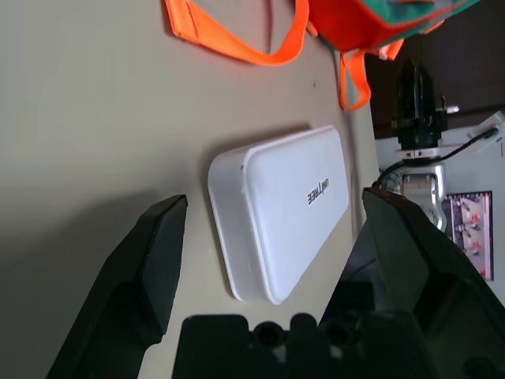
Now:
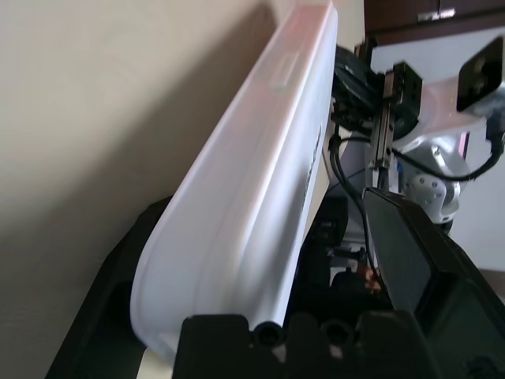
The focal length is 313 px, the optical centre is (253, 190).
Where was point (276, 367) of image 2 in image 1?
on the gripper
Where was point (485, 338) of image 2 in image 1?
on the gripper
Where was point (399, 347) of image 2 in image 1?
on the gripper
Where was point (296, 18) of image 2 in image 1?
[306, 138]
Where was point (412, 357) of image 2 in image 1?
on the gripper
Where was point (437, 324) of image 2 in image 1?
on the gripper
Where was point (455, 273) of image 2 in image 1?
on the gripper
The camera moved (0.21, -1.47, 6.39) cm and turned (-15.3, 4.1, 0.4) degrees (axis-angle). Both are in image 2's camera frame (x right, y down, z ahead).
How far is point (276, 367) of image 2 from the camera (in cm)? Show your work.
Match in image 1: it moves with the camera, so can't triangulate
Depth ≈ 5.5 cm
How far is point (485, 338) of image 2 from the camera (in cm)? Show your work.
Match in image 1: it moves with the camera, so can't triangulate
Depth ≈ 6.3 cm
